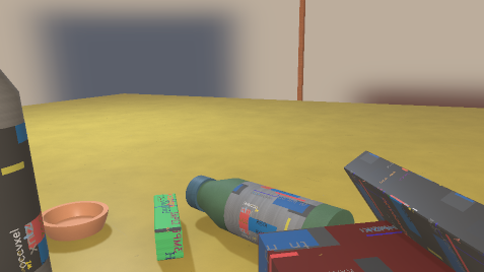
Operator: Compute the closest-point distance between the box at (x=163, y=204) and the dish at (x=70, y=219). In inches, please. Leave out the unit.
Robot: 1.5
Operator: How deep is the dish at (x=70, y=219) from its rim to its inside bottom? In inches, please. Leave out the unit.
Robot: 0.4
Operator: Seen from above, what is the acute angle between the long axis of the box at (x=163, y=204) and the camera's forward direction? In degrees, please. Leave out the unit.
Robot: 13
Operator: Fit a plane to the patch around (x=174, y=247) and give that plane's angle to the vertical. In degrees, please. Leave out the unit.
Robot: 0
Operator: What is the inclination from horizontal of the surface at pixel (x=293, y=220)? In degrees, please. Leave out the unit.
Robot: 50
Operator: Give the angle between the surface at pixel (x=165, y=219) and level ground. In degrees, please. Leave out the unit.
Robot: 0
